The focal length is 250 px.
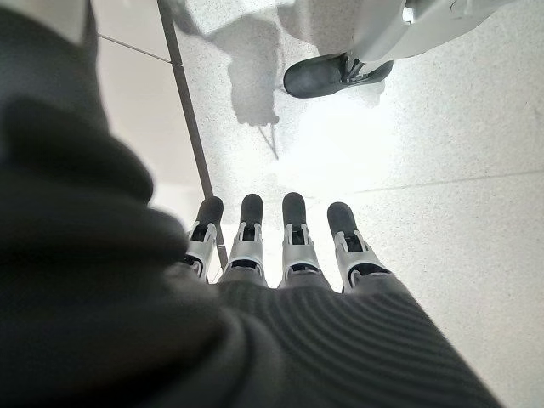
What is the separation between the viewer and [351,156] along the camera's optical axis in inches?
18.93

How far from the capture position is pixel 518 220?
0.451 meters

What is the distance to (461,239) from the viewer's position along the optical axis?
1.567ft

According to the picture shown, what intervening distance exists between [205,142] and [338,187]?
0.934 feet

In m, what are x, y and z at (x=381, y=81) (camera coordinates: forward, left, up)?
(0.433, -0.226, 0.217)

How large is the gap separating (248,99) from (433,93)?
0.318m

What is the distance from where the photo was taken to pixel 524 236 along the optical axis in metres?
0.457

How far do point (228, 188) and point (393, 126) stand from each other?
1.097 ft

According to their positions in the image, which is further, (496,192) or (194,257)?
(496,192)

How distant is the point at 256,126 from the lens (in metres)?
0.498

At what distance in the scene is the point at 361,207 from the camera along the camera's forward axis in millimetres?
502

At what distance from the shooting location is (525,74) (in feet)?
1.255

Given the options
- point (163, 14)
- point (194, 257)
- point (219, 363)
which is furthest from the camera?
point (163, 14)

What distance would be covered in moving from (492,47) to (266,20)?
36.7 cm

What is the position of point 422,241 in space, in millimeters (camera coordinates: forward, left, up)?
(494, -338, -70)

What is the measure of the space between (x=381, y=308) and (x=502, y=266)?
62.4cm

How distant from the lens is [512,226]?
1.494 feet

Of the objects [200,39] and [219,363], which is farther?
[200,39]

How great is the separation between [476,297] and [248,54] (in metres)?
0.655

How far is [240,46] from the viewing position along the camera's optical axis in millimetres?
461

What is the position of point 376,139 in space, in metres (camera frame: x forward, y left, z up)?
(0.463, -0.232, 0.123)

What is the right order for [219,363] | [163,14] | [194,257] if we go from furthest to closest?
1. [163,14]
2. [194,257]
3. [219,363]

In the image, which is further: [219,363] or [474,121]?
[474,121]
